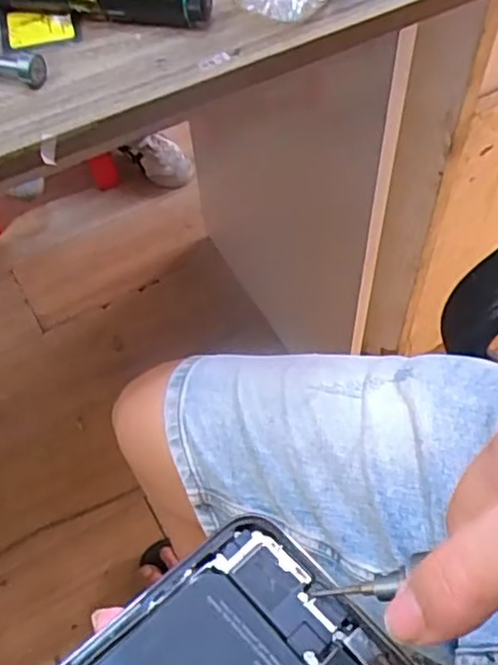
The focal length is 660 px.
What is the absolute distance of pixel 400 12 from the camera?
449 mm

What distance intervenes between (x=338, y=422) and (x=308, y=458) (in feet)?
0.106

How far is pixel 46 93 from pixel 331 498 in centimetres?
30.8

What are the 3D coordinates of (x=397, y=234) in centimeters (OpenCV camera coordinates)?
(17.6, -11.4, 78.2)

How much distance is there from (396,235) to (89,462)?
2.019 feet

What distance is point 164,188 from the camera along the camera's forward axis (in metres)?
1.406

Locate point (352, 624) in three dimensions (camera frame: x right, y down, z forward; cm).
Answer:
(3.1, 8.6, 18.8)

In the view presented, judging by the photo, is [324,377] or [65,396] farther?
[65,396]

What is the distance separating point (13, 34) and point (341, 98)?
2.560 ft

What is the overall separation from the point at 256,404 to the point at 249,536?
0.902ft

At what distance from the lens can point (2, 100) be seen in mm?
399

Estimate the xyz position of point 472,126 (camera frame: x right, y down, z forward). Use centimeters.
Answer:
(22.5, -20.5, 66.8)

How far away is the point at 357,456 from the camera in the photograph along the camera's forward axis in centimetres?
42.5

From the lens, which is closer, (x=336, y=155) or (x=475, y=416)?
(x=475, y=416)

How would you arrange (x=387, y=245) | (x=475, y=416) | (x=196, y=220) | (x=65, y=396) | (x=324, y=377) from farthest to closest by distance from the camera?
(x=196, y=220) > (x=65, y=396) > (x=387, y=245) > (x=324, y=377) > (x=475, y=416)

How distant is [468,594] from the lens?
14.1 centimetres

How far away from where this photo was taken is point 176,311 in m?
1.248

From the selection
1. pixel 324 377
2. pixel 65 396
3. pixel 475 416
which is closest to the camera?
pixel 475 416

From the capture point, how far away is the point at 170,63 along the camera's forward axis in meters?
0.405

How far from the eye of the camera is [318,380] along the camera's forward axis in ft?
1.515

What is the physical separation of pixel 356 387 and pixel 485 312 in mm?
111

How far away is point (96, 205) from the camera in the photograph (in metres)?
1.369

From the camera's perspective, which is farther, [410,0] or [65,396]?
[65,396]
